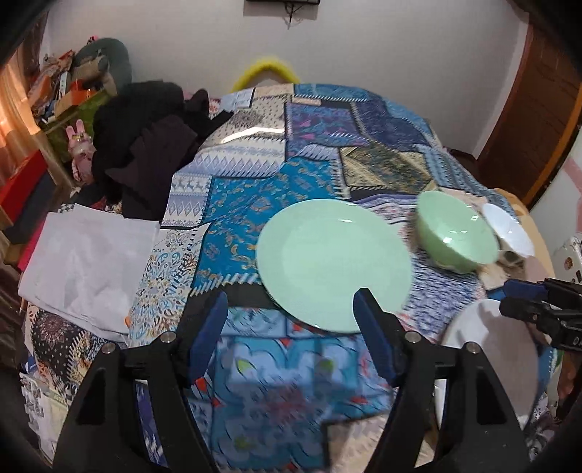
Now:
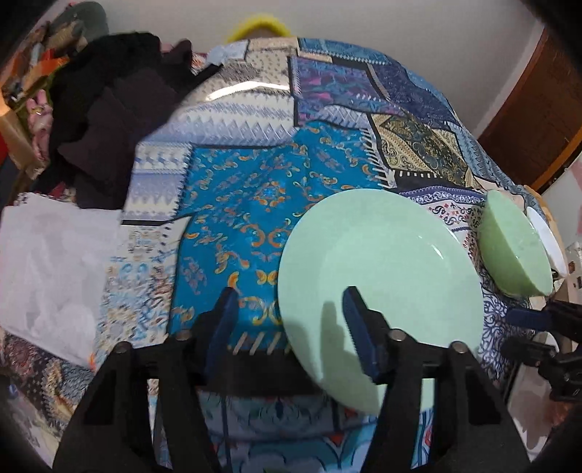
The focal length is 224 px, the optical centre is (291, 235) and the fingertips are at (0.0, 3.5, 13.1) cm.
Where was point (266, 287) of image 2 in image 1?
[252, 251]
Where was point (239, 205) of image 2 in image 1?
[242, 213]
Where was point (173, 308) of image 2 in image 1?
[197, 272]
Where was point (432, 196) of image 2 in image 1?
[376, 201]
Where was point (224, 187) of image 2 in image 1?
[234, 205]
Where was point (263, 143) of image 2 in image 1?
[262, 174]
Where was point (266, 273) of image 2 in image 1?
[253, 245]
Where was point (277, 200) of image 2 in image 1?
[264, 208]
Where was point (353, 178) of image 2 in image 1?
[319, 194]
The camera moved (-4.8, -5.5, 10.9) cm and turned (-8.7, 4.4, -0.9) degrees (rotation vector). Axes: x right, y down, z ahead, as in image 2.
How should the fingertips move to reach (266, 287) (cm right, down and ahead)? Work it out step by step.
In image 1: (252, 251)
Lens distortion: small
Corrected for the turn = (252, 251) rotated by (8.7, -4.4, 0.9) degrees = (234, 216)
Disparity in y = 216 - 287 = -71 px
Pixels from centre = 216 - 235 = -19 px
Depth = (focal length · move down - pixels from centre · move ahead) / disparity = (224 · (-5.5) - (-19) · 10.9) / (-71) = (-1232 - (-207.1)) / (-71) = -1024.9 / (-71) = 14.4 cm
Right of the camera = (x - centre x) · depth / focal length = (266 - 291) · 14.4 / 224 = -1.6 cm
Down from the camera = (y - centre y) · depth / focal length = (287 - 235) · 14.4 / 224 = 3.3 cm
From the fingertips = (right, down, depth) - fingertips = (-1.6, 3.3, 14.4) - (0.0, 3.5, 13.1) = (-1.6, -0.2, 1.3) cm
Between the fingers? maybe
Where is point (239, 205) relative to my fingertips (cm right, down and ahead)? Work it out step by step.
In image 1: (242, 213)
Lens distortion: small
Corrected for the turn = (242, 213) rotated by (8.7, -4.4, 0.9) degrees = (223, 176)
Disparity in y = 176 - 205 = -29 px
Pixels from centre = 176 - 235 = -59 px
Depth = (focal length · move down - pixels from centre · move ahead) / disparity = (224 · (-5.5) - (-59) · 10.9) / (-29) = (-1232 - (-643.1)) / (-29) = -588.9 / (-29) = 20.3 cm
Right of the camera = (x - centre x) · depth / focal length = (239 - 291) · 20.3 / 224 = -4.7 cm
Down from the camera = (y - centre y) · depth / focal length = (205 - 235) · 20.3 / 224 = -2.7 cm
From the fingertips = (right, down, depth) - fingertips = (-4.7, -2.7, 20.3) - (0.0, 3.5, 13.1) = (-4.7, -6.2, 7.2) cm
Between the fingers? no
